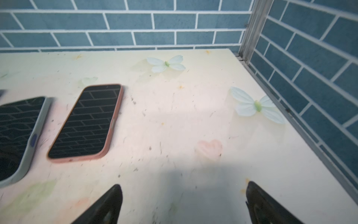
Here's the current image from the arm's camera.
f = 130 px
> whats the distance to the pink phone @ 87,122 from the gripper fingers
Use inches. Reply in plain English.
Roughly 7.5 inches.
